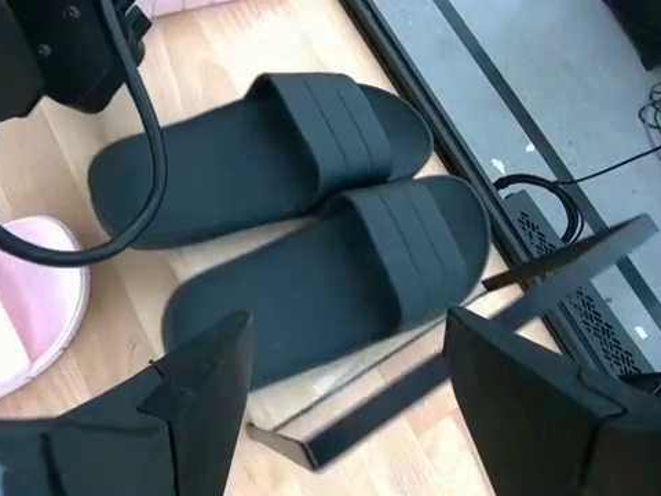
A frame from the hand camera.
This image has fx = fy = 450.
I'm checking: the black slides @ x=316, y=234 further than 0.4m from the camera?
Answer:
No.
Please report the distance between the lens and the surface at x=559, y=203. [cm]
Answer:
129.7cm.
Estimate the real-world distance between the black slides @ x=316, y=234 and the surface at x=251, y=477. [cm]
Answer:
17.0cm.
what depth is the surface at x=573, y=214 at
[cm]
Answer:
125.1cm.
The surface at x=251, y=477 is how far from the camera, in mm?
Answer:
298mm.
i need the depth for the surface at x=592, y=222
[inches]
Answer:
63.6in.
